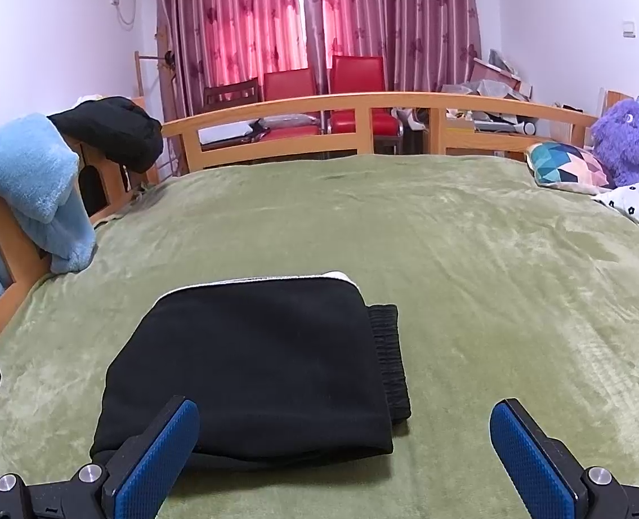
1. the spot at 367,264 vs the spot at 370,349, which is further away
the spot at 367,264
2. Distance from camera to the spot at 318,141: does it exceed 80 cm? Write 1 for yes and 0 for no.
1
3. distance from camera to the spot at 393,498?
approx. 24.6 cm
